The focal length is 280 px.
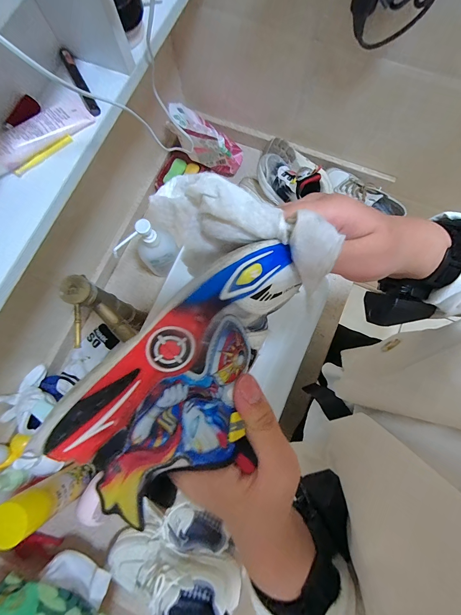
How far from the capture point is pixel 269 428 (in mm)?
163

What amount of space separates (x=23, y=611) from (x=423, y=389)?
2.025 feet

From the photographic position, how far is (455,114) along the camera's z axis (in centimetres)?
54.1

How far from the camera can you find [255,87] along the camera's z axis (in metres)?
0.652

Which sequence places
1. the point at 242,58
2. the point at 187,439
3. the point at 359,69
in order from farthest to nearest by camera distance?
the point at 242,58
the point at 359,69
the point at 187,439

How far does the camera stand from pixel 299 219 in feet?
0.508

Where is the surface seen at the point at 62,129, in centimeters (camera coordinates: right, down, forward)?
(-21.1, -22.4, 35.6)

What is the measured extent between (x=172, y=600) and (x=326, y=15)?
1013mm

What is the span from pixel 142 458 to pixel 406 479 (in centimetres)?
18.2

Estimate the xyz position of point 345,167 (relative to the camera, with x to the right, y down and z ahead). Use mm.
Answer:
(296, -361, 731)

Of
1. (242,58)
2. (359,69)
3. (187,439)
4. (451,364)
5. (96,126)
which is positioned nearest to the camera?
(187,439)

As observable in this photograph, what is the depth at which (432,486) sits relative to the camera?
0.185m

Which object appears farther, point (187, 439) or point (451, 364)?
point (451, 364)

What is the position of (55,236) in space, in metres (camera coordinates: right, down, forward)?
(-0.353, -0.143, 0.570)

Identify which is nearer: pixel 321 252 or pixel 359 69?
pixel 321 252

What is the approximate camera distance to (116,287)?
2.313 ft

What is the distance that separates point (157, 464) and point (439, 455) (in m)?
0.191

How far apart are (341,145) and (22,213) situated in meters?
0.691

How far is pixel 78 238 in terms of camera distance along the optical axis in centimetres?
62.7

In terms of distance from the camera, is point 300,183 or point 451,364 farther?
point 300,183

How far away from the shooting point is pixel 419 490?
0.189 meters

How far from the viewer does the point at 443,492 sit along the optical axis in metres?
0.179

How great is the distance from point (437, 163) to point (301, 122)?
1.059ft
